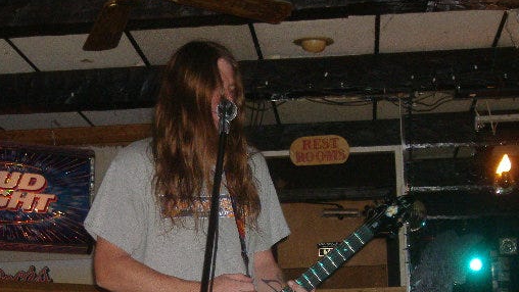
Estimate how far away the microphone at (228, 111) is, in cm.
210.5
